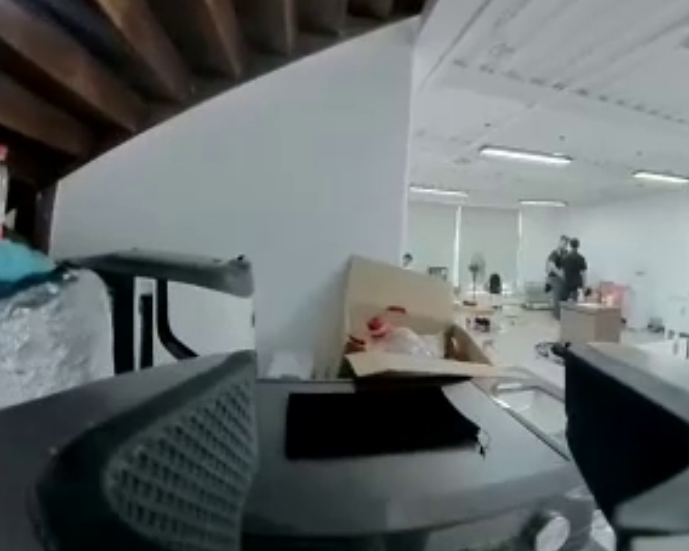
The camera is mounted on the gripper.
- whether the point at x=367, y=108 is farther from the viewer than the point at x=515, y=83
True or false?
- false
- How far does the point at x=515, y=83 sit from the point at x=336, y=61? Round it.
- 1.6m
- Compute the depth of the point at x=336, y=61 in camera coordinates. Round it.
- 1.7m
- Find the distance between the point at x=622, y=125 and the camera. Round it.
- 2.6m
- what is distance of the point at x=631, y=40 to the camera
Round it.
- 1.5m
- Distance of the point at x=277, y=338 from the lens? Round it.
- 1.8m
